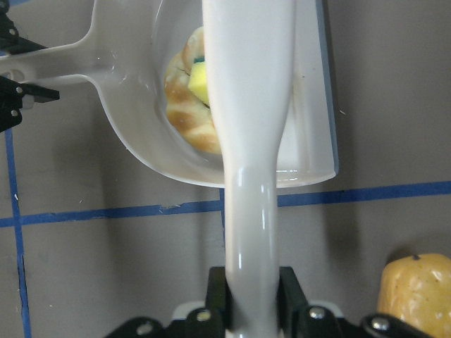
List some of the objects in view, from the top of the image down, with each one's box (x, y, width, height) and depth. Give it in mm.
- toy bread: [164, 27, 57, 127]; 276 mm
- yellow cube: [188, 61, 21, 45]; 254 mm
- yellow toy fruit: [378, 254, 73, 84]; 208 mm

